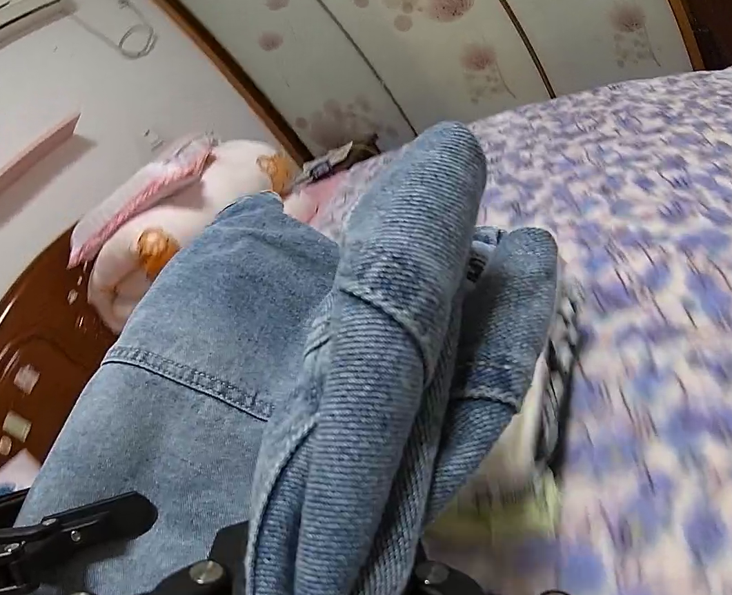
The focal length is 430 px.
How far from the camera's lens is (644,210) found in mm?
520

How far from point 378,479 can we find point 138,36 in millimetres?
2259

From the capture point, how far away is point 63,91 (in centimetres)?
125.6

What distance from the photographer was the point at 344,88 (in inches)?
74.57

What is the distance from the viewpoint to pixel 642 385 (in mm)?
338

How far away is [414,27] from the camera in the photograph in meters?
1.54

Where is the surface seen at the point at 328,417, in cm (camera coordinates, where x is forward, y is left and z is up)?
(7.3, 0.7, -2.1)

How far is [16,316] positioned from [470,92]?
1.92 meters

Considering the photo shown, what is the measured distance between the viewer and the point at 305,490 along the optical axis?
0.237ft

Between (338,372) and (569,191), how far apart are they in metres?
0.71

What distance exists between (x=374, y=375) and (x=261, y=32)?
2.22m

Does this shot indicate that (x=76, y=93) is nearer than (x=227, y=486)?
No

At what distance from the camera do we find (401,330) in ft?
0.26

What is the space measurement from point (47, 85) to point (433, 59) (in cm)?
159.0

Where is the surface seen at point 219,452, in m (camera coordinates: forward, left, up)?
(0.172, 0.065, -0.068)

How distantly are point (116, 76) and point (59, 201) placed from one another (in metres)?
0.68

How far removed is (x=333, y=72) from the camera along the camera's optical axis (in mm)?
1846

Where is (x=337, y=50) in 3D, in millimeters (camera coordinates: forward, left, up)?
(1742, 95, 1173)

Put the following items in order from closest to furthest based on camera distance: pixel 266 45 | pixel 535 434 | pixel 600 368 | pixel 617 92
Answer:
pixel 535 434 → pixel 600 368 → pixel 617 92 → pixel 266 45

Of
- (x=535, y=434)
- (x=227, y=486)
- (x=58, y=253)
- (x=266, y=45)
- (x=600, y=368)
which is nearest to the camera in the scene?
(x=227, y=486)

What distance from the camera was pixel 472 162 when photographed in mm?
97

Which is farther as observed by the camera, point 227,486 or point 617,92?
point 617,92
